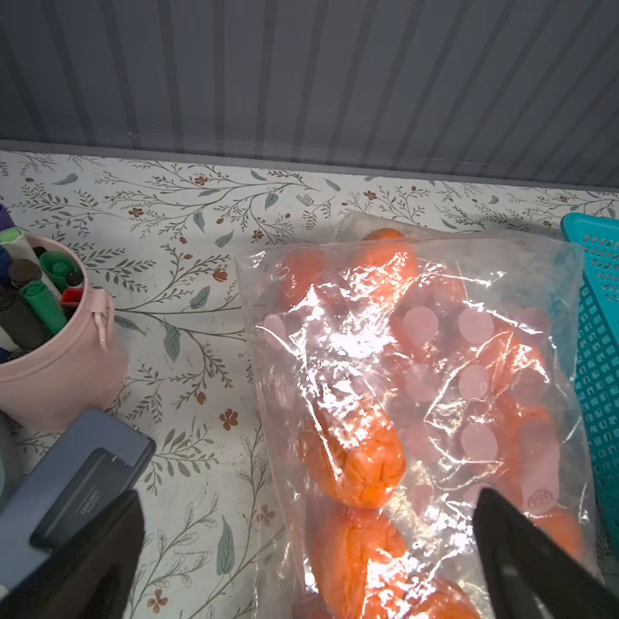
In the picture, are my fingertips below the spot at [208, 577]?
No
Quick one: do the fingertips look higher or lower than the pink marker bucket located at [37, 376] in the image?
Lower
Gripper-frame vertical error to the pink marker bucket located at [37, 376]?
Down 41mm
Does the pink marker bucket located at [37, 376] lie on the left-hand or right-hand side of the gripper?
Left
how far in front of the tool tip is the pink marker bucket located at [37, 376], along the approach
108mm
